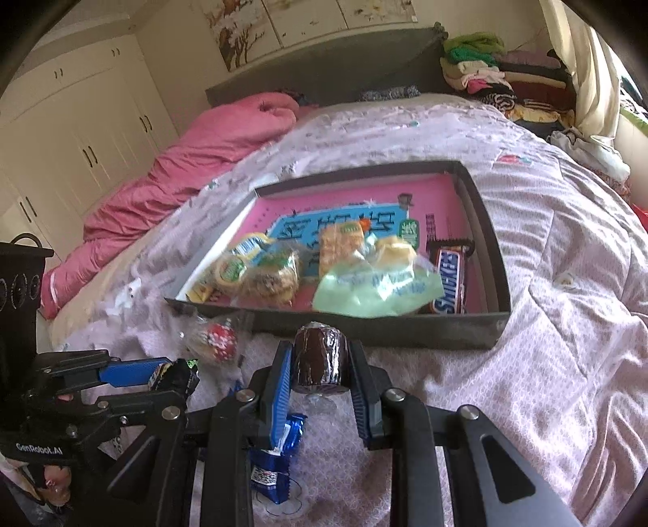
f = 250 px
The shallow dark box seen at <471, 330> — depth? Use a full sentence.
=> The shallow dark box seen at <471, 330> is at a depth of 0.122 meters.
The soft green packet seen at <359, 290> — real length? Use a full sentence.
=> The estimate for the length of the soft green packet seen at <359, 290> is 0.074 meters.
